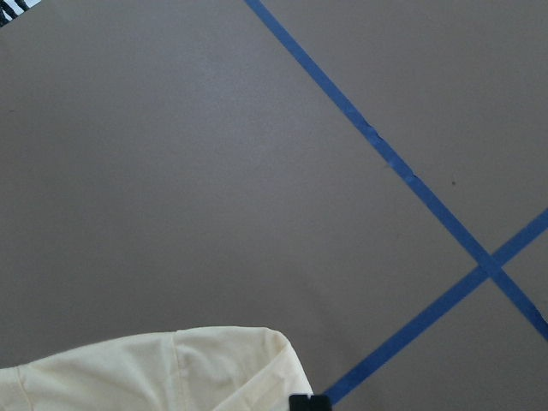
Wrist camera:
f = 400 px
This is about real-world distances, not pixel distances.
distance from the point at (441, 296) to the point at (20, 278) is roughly 11.8 inches
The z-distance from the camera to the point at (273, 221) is 11.3 inches.
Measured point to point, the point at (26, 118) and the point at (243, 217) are 8.0 inches apart.
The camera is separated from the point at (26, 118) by 12.8 inches.
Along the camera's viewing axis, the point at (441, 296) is 10.4 inches out.
